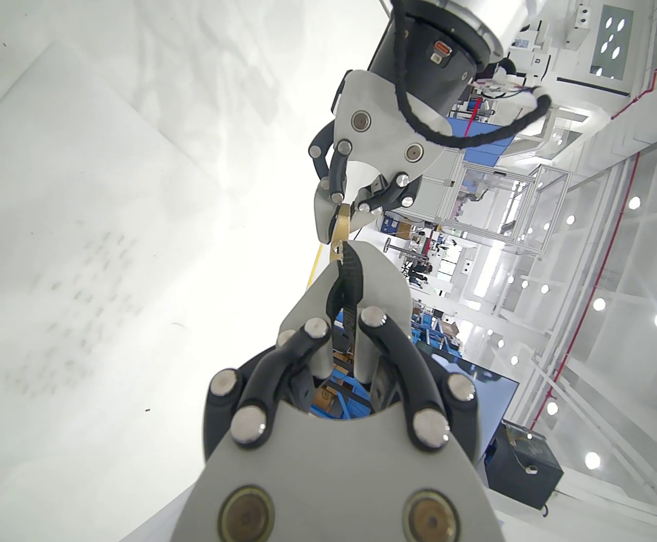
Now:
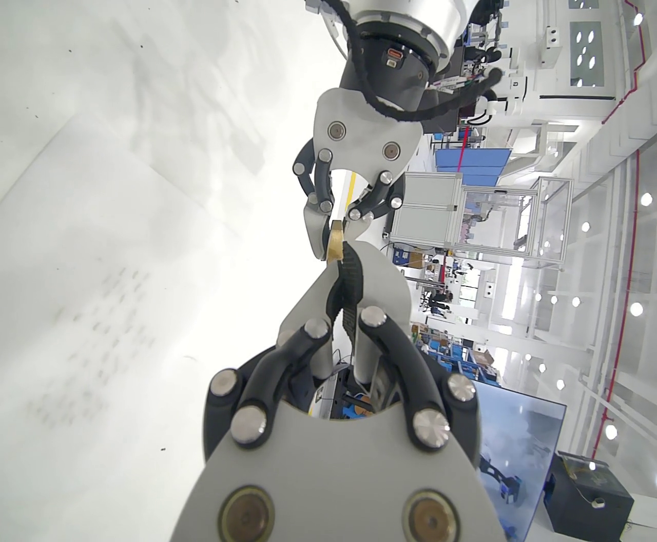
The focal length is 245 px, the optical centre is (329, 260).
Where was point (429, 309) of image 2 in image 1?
[408, 278]
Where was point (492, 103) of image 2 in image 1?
[510, 77]
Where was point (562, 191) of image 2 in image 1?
[558, 182]
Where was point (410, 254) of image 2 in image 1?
[399, 224]
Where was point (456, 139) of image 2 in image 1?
[465, 109]
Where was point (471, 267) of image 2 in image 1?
[454, 243]
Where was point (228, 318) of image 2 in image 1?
[218, 286]
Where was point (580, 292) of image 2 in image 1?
[551, 281]
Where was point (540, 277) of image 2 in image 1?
[517, 261]
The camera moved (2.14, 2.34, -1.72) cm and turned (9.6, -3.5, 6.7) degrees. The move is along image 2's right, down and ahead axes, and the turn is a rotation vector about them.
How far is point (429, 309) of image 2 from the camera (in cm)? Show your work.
Match in image 1: (408, 278)
Lens distortion: small
With the camera's turn undone = (408, 278) rotated by (-9.6, 3.5, -6.7) degrees = (431, 310)
Parallax in x = 431 − 429 = 2 px, too small to triangulate
Depth ≈ 709.4 cm
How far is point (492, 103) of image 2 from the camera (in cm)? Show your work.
Match in image 1: (510, 77)
Lens distortion: too large to triangulate
Depth ≈ 308.7 cm
